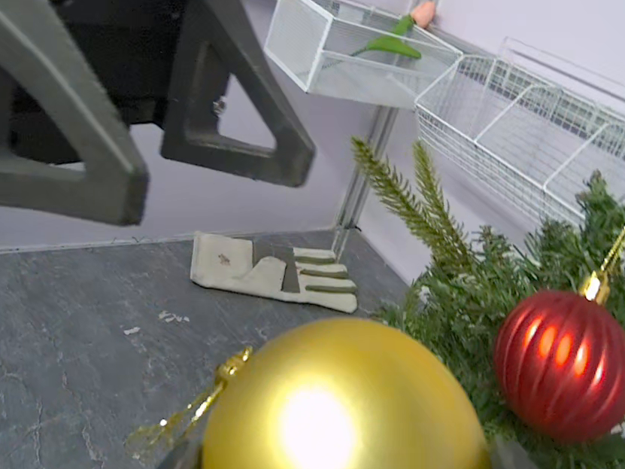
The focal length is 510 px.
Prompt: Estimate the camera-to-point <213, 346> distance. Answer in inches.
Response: 26.0

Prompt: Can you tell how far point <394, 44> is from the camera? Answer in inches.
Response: 32.1

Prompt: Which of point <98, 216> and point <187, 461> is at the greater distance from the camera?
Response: point <98, 216>

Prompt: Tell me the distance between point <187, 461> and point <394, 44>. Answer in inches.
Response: 31.9

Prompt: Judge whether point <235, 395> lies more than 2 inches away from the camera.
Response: Yes.

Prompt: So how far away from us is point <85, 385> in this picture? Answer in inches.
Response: 22.1

